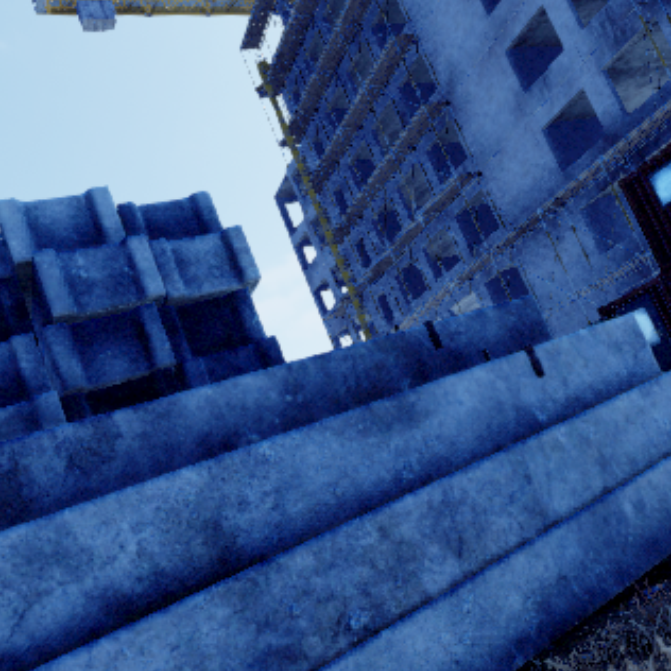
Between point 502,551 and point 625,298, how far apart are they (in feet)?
53.8

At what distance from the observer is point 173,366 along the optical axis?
410 cm

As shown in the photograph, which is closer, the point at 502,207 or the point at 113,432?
the point at 113,432

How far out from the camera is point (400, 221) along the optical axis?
40876 millimetres

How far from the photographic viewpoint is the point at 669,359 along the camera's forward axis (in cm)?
1647

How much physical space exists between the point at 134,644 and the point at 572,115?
3210 centimetres

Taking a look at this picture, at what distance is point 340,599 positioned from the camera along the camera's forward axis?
2299mm

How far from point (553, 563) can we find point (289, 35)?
153 feet

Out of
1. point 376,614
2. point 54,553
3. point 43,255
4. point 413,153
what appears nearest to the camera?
point 54,553

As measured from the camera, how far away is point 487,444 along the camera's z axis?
112 inches

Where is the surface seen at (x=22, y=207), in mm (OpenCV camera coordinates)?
(-1705, -715, 4103)

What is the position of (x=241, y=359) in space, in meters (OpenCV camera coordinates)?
(-0.54, 0.15, 4.23)

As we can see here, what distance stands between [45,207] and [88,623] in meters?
2.77

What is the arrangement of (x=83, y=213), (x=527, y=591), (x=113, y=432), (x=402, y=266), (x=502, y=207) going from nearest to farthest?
(x=527, y=591)
(x=113, y=432)
(x=83, y=213)
(x=502, y=207)
(x=402, y=266)

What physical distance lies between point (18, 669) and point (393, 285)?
4199cm

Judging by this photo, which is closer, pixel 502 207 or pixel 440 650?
pixel 440 650

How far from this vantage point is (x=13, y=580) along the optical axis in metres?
2.01

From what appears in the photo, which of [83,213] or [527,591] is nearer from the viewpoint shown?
[527,591]

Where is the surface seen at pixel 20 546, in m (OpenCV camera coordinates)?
(-0.86, 0.59, 2.05)

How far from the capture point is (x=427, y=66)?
34817mm

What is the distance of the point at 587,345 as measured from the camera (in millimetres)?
3317

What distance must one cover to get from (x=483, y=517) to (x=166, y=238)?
287 cm

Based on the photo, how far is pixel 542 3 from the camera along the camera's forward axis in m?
27.1
